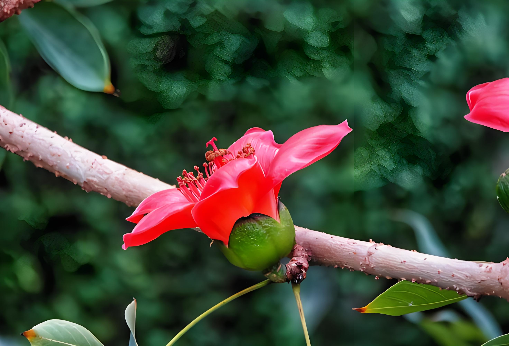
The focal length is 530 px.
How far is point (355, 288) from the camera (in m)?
0.388
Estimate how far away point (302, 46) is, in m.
0.388
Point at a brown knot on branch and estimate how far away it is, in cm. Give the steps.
Pixel: (297, 264)
Edges: (294, 283), (301, 246)
Apparent span = √((301 − 294)² + (283 − 246)²) = 38 px
True span ≈ 1.8 cm
Depth = focal length × true span / apparent span = 530 × 1.8 / 38 = 25.1 cm
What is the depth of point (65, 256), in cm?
39.6
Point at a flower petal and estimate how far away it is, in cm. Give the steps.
Pixel: (306, 150)
Edges: (266, 174), (347, 122)
Apparent span = √((347 − 266)² + (174 − 122)²) = 96 px
True span ≈ 4.4 cm
Depth = focal length × true span / apparent span = 530 × 4.4 / 96 = 24.3 cm
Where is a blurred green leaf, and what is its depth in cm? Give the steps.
Pixel: (411, 299)
Edges: (354, 309), (466, 295)
Apparent span = √((466 − 354)² + (309 − 295)²) = 113 px
True span ≈ 6.2 cm
Depth = focal length × true span / apparent span = 530 × 6.2 / 113 = 29.1 cm
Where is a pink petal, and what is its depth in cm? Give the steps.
Pixel: (233, 198)
Edges: (200, 228), (263, 173)
Apparent span = √((263 − 200)² + (228 − 173)²) = 84 px
True span ≈ 3.7 cm
Depth = focal length × true span / apparent span = 530 × 3.7 / 84 = 23.3 cm
